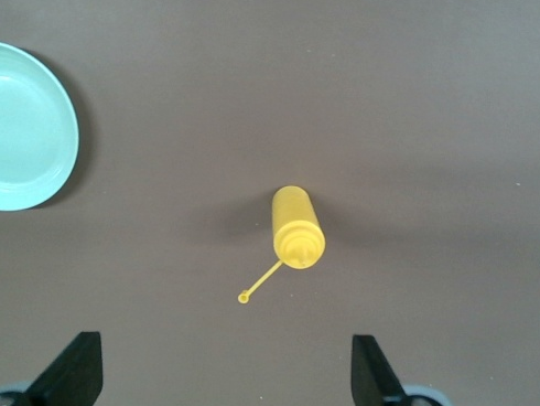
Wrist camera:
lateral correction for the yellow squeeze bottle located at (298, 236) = right
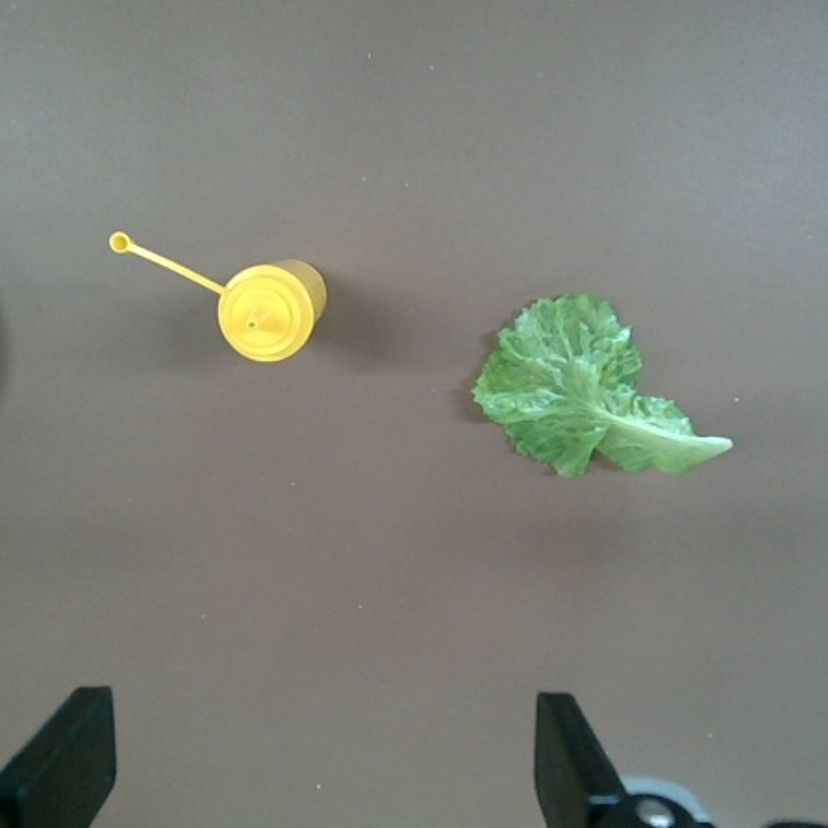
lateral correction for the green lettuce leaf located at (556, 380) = right
